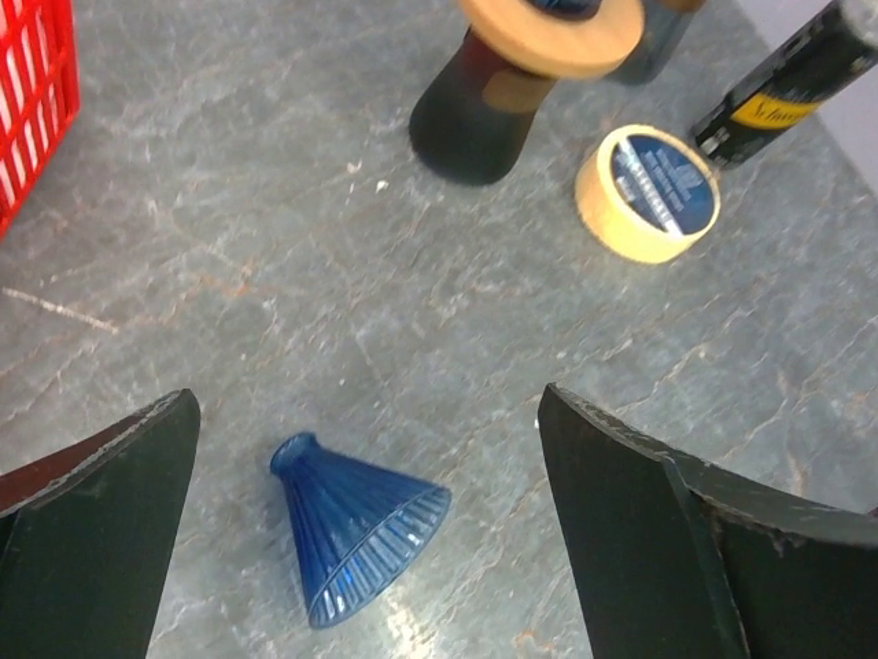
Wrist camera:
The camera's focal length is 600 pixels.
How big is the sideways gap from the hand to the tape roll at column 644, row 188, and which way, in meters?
0.206 meters to the right

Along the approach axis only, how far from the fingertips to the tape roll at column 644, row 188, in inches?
11.3 inches

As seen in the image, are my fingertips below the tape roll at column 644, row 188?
yes

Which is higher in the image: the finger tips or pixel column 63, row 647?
the finger tips

